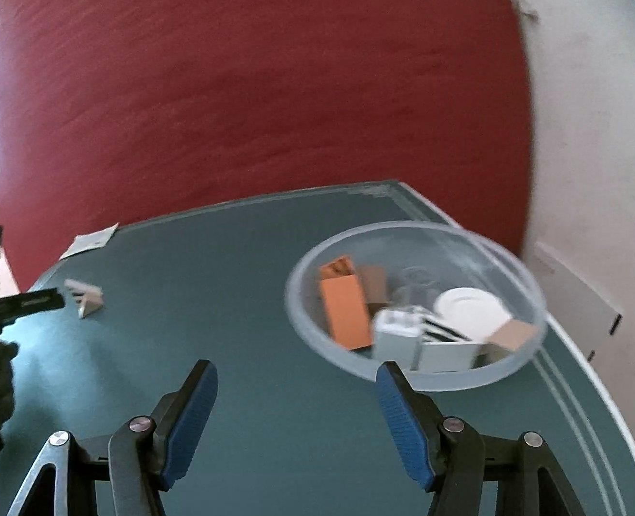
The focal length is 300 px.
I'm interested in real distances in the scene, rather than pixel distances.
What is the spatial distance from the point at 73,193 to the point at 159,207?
0.26 meters

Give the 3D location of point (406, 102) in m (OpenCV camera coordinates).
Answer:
(0.206, -0.356, 0.593)

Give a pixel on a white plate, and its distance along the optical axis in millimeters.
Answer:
(470, 310), 209 millimeters

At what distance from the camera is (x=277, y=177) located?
2.076ft

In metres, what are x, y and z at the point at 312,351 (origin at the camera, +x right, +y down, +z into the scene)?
(-0.003, 0.071, 0.219)

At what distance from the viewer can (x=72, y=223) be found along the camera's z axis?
582 millimetres

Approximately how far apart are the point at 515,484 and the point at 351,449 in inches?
4.58

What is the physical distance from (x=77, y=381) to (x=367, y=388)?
25.9cm

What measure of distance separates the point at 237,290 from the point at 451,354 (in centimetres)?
21.8

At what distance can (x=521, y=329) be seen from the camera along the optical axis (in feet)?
0.53

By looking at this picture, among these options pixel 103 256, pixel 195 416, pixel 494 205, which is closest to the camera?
pixel 195 416

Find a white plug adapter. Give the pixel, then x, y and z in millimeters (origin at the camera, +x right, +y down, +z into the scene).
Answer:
(395, 336), at (50, 49, 180)

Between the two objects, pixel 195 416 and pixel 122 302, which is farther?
pixel 122 302

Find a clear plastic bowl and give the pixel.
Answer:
[511,269]

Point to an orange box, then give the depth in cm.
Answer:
(345,307), 22.1 cm

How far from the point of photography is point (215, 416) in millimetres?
171

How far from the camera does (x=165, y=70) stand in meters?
0.49

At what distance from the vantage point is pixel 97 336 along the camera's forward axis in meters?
0.25

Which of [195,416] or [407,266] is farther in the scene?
[407,266]

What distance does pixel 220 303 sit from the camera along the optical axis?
28.7 centimetres

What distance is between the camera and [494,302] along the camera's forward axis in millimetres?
209
